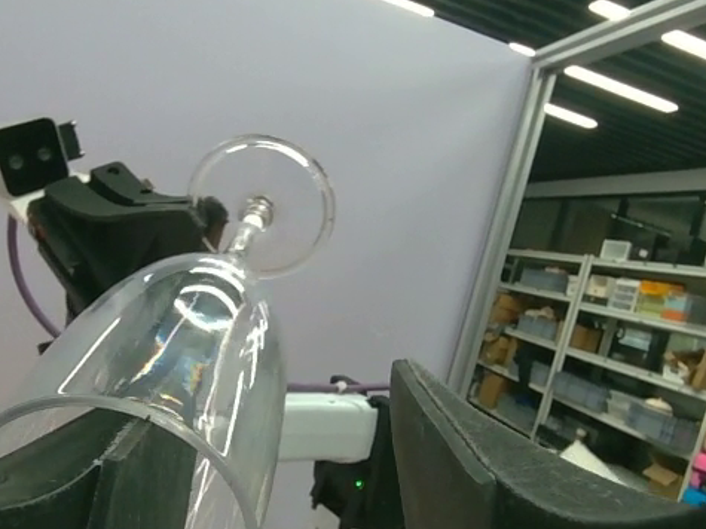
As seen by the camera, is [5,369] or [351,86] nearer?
[5,369]

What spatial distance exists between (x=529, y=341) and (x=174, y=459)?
5401mm

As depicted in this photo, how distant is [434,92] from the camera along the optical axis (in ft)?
2.970

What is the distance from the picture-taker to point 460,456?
86 millimetres

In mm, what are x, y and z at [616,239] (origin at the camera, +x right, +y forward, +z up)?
(1964, 5010, 180)

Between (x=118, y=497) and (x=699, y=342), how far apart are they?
4.666 metres

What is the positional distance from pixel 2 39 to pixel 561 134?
4.654m

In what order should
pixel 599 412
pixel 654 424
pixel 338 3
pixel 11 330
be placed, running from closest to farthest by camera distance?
1. pixel 11 330
2. pixel 338 3
3. pixel 654 424
4. pixel 599 412

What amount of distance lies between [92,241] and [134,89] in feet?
1.668

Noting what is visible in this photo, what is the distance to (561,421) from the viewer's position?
188.24 inches

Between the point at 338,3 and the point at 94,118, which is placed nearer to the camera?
the point at 94,118

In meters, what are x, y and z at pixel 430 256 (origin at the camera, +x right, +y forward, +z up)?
(0.106, 0.920, 0.011)

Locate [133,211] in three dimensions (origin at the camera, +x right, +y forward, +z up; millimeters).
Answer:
(-111, 316, 27)

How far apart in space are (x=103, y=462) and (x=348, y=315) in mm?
812

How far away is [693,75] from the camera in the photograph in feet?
11.861

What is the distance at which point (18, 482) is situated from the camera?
6.9cm

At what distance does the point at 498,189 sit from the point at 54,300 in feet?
2.027

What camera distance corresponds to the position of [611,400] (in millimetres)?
4396

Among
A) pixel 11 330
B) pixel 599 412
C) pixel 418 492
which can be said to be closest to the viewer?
pixel 418 492

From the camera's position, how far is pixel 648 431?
407.5 cm

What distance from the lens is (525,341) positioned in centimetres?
533.7

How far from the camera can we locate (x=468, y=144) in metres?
0.927

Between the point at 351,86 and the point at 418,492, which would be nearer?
the point at 418,492
